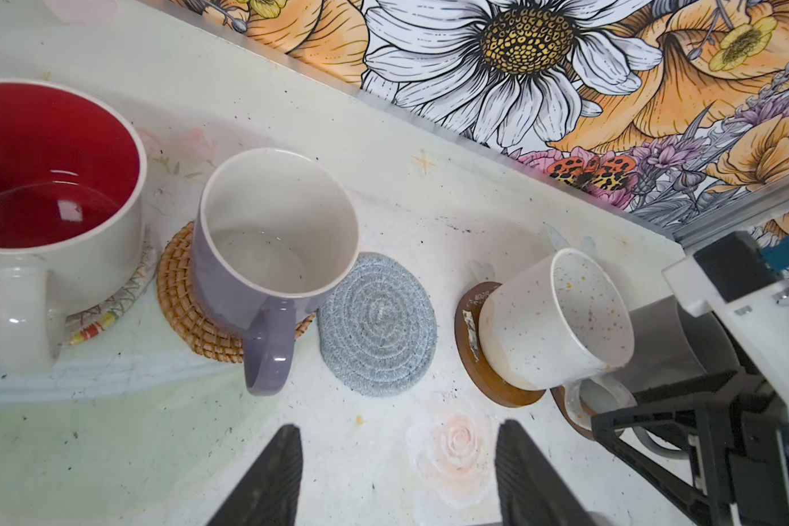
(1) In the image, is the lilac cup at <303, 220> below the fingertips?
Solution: No
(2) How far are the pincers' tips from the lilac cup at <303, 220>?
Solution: 19.0 centimeters
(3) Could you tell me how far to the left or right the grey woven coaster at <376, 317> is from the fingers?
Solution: Left: 1.8 centimeters
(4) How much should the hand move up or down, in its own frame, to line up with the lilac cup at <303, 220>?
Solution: Down: 2.6 centimeters
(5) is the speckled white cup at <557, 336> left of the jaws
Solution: No
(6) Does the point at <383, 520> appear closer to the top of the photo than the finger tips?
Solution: No
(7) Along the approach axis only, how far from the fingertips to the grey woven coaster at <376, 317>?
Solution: 18.5 centimeters
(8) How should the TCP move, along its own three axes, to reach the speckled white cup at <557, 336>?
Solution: Right: 11.4 centimeters / down: 9.8 centimeters / forward: 14.8 centimeters
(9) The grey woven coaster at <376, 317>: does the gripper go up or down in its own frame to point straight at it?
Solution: Down
